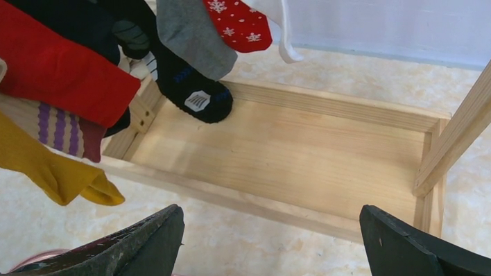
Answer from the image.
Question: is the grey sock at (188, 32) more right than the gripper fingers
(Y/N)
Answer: N.

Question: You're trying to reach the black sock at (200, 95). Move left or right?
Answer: Left.

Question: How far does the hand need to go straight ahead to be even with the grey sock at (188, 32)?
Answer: Roughly 12.9 inches.

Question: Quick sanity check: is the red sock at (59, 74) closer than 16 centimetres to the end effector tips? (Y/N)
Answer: N.

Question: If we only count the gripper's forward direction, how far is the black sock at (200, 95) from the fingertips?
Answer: Roughly 14.2 inches.

